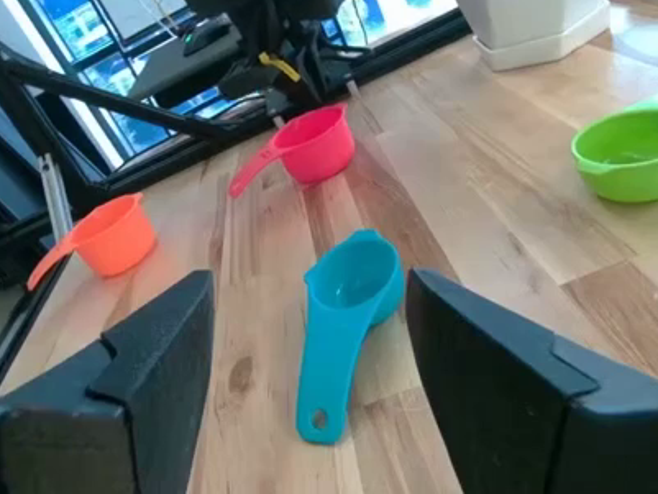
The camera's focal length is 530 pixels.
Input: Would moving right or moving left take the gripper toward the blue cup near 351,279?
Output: right
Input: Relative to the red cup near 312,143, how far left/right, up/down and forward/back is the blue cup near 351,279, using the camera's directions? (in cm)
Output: 1.4 to the right, 10.6 down and 14.5 back
